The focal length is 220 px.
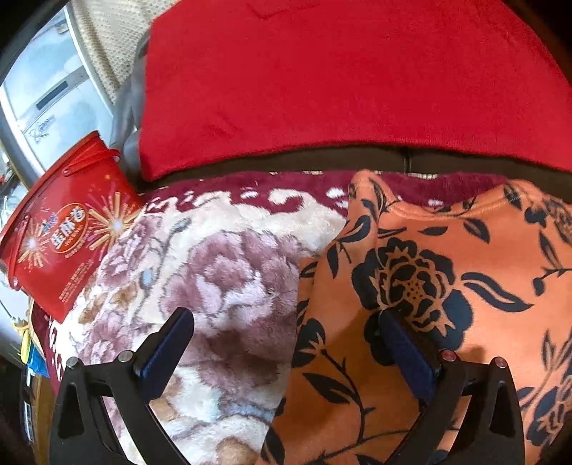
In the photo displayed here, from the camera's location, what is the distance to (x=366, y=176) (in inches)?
5.73

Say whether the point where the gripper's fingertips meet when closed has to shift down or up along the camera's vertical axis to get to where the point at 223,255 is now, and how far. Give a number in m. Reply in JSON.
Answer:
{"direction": "up", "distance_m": 0.027}

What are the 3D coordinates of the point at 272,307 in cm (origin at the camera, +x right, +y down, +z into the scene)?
(-0.9, 4.3, 15.0)

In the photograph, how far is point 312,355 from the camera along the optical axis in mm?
96

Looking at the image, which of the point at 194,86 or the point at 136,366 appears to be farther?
the point at 194,86

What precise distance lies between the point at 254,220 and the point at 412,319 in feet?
0.519

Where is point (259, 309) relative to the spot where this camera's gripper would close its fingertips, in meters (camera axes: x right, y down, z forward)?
(-0.018, 0.010, 0.020)

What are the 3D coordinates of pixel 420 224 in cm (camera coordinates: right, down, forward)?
(9.5, -1.6, 13.3)

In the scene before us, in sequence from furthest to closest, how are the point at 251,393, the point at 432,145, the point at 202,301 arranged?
the point at 432,145 > the point at 202,301 > the point at 251,393

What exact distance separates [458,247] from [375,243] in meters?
0.055

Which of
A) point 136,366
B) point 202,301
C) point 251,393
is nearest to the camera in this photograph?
point 136,366

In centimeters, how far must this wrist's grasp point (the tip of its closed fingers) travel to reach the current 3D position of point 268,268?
4.5

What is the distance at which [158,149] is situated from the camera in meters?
0.366

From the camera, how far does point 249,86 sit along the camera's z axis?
10.15 inches

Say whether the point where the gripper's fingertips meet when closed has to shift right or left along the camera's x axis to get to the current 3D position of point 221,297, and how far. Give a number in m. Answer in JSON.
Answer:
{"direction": "left", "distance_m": 0.048}

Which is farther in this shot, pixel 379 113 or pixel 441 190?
pixel 379 113

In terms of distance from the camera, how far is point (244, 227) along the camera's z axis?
20.1 cm

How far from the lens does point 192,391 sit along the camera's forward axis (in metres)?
0.117

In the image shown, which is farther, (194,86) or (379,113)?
(194,86)

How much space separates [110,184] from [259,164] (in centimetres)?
27.5

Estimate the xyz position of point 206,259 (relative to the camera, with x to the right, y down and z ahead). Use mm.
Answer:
(-69, 12, 182)

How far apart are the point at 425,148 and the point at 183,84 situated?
1.387ft

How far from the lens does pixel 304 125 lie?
0.250 m

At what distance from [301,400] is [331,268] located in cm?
7.0

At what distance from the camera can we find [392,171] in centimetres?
23.6

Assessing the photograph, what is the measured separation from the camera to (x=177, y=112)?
1.056 feet

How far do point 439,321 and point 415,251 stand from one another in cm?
4.4
